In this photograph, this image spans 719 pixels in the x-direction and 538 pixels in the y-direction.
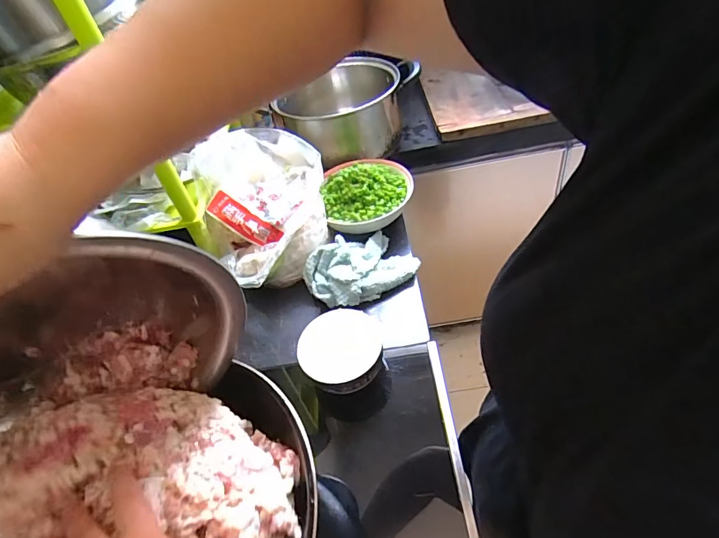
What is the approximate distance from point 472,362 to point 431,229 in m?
0.472

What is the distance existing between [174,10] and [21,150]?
0.110 metres

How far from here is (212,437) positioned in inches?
14.92

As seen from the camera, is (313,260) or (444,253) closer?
(313,260)

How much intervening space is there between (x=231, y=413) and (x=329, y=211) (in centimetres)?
40.1

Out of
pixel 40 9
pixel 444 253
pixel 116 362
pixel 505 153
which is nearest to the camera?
pixel 116 362

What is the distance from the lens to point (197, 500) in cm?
32.4

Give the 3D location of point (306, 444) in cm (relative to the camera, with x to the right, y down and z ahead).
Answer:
(-4.3, 14.4, 36.3)

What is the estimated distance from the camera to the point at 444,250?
163.2 cm

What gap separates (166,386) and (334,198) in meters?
0.417

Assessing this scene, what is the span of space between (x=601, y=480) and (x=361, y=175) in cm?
60.6

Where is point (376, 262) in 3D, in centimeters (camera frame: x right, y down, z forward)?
(2.6, -1.0, 69.2)

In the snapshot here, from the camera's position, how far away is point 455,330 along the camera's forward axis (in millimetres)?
1529

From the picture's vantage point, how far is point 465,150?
94.7 cm

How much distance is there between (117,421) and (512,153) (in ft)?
2.889

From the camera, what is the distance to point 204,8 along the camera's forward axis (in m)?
0.239

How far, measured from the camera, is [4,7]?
0.519 metres

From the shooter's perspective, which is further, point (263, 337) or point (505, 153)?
point (505, 153)

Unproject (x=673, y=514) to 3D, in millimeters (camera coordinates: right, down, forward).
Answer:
(119, 93, 167)

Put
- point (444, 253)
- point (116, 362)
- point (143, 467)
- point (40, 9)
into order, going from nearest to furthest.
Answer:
1. point (143, 467)
2. point (116, 362)
3. point (40, 9)
4. point (444, 253)

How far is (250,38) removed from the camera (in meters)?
0.262

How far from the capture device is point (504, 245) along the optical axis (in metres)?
1.662

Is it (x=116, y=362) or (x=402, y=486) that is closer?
(x=116, y=362)
